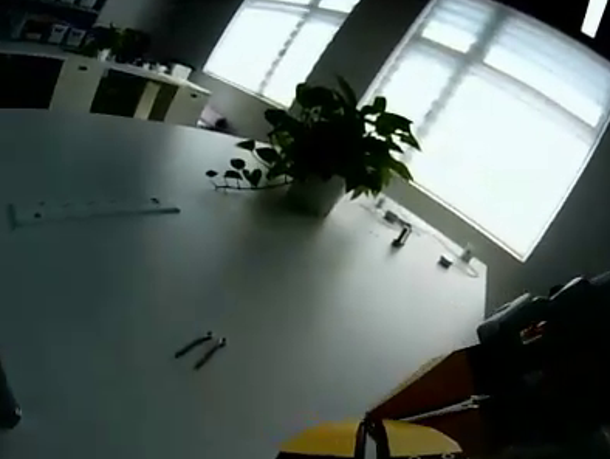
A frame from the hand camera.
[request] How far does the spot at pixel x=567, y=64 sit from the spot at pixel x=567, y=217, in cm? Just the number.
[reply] 127.5
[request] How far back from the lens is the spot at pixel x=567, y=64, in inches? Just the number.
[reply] 67.4
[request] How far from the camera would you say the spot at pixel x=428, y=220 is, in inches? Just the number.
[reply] 91.8
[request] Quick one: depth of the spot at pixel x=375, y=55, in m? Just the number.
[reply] 2.526
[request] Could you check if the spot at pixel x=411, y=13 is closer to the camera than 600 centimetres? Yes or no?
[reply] yes
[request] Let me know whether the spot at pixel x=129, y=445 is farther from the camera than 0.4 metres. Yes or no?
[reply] no
